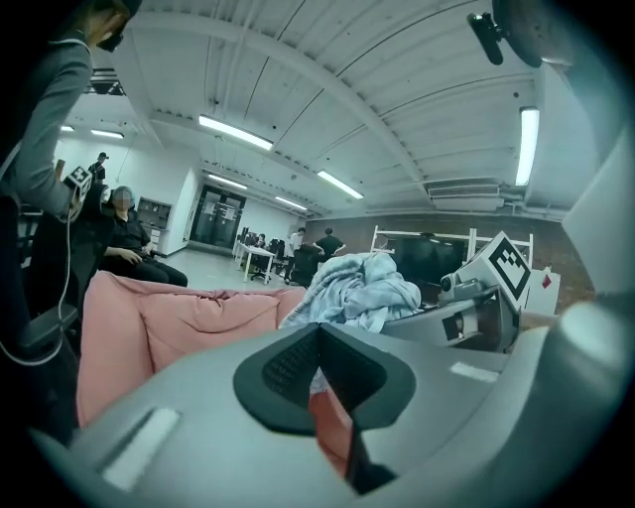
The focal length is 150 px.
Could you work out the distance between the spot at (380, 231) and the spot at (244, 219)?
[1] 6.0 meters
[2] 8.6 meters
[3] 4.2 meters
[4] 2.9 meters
3
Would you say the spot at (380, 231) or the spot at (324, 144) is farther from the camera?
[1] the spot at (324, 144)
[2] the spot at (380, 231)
2
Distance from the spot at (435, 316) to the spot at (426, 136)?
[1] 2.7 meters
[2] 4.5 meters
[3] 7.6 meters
1
